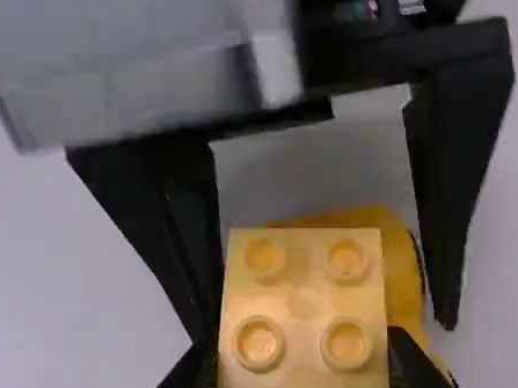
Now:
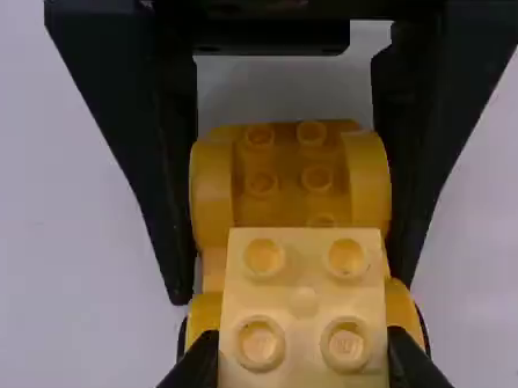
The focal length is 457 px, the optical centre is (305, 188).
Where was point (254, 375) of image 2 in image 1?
moved
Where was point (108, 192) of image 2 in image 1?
[145, 308]
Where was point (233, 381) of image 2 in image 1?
moved
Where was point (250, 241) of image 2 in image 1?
moved
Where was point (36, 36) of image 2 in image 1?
[68, 179]
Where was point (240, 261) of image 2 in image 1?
moved
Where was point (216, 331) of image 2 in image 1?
on the gripper
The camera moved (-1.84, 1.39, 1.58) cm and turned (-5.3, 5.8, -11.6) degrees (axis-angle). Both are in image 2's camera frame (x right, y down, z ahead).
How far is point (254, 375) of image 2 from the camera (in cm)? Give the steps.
Match in image 1: it moved, so can't triangulate
Estimated depth ≈ 8.4 cm
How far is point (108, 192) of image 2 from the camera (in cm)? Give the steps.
Match in image 1: (145, 308)
Lens distortion: small
Without the rotation = (145, 308) rotated by (5.3, -5.8, 11.6) degrees = (77, 228)
Parallax in y = 228 - 192 = 36 px
Pixels from centre = 228 - 188 = 40 px
Depth = (focal length * move down - pixels from centre * move ahead) / parallax = (457 * 1.39 - 40 * 1.58) / 36 = (635.23 - 63.2) / 36 = 572.03 / 36 = 15.9 cm
